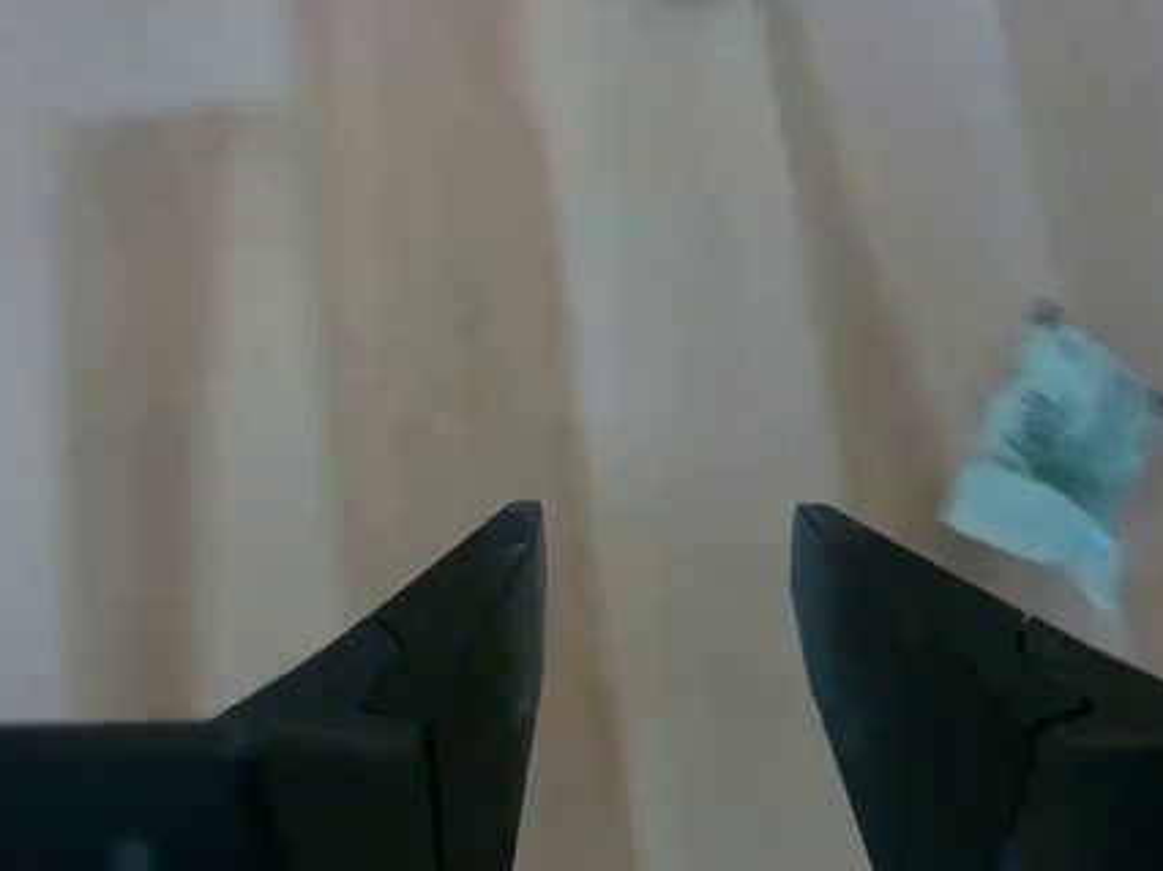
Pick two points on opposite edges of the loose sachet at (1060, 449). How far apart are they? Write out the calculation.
Actual size: about 2.8 cm
Edges: (984, 412), (1134, 485)
Size in pixels = sqrt((1134 - 984)^2 + (485 - 412)^2) = 167 px
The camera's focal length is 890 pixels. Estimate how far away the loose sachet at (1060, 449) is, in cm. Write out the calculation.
Distance from the camera = focal length * actual size / size in pixels = 890 * 2.8 / 167 = 14.9 cm
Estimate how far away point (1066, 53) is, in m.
0.167
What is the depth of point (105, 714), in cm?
14.1
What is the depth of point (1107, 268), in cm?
16.1
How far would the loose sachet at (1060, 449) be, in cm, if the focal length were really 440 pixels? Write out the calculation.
Distance from the camera = focal length * actual size / size in pixels = 440 * 2.8 / 167 = 7.4 cm
